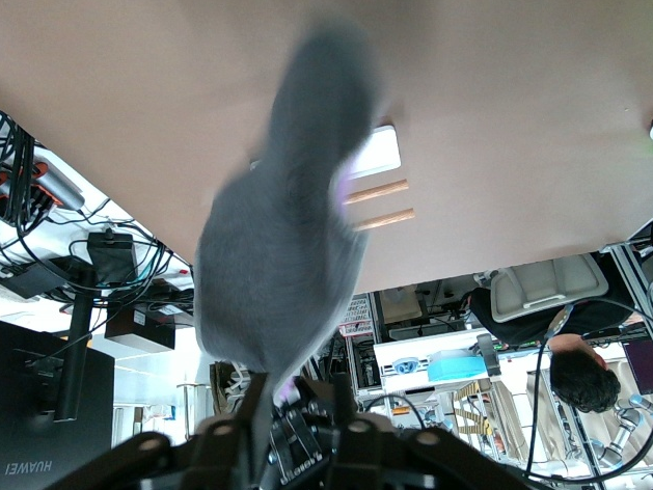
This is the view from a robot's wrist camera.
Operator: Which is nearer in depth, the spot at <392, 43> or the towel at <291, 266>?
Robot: Should be the towel at <291, 266>.
